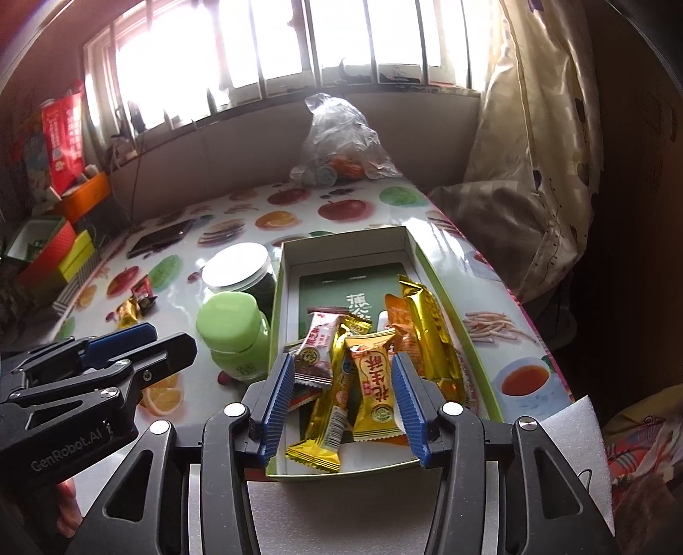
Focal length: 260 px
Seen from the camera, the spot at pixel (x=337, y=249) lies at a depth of 30.7cm.
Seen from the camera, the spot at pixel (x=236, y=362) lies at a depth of 18.6cm.
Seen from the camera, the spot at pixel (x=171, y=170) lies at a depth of 56.0cm.
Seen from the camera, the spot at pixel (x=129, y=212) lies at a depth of 57.7cm.
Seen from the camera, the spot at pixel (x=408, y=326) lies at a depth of 20.7cm.
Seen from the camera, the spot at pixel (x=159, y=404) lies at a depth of 19.4cm.
